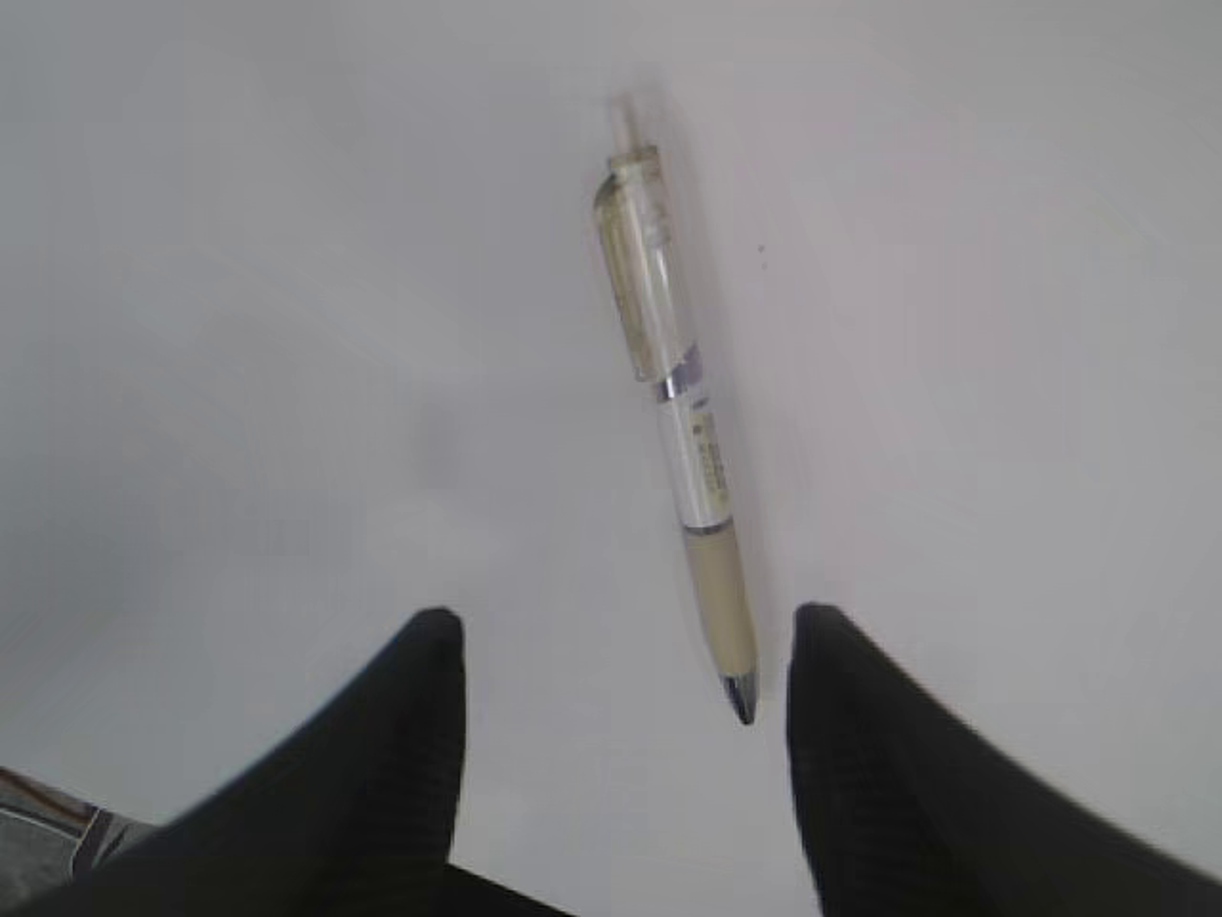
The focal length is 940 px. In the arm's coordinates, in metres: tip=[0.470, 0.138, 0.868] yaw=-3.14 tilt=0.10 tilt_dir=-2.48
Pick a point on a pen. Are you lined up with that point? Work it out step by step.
Pen: pixel (631, 201)
Going straight down, the gripper lands at: (588, 437)
Error right in the picture ≈ 0.008 m
Error up in the picture ≈ 0.053 m
Picture right, in the arm's axes = (cos(yaw), sin(yaw)) = (cos(-3.14), sin(-3.14)) = (-1.000, -0.002)
Picture up, in the arm's axes = (-sin(yaw), cos(yaw)) = (0.002, -1.000)
Move = error right × picture right + error up × picture up = 0.008 × (-1.000, -0.002) + 0.053 × (0.002, -1.000) = (-0.008, -0.053) m
New position = tip + move = (0.470, 0.138) + (-0.008, -0.053) = (0.462, 0.085) m
Distance to move = √((-0.008)² + (-0.053)²) = 0.054 m
Lined up (within 0.02 m)? 0.054 ≥ 0.02, so no
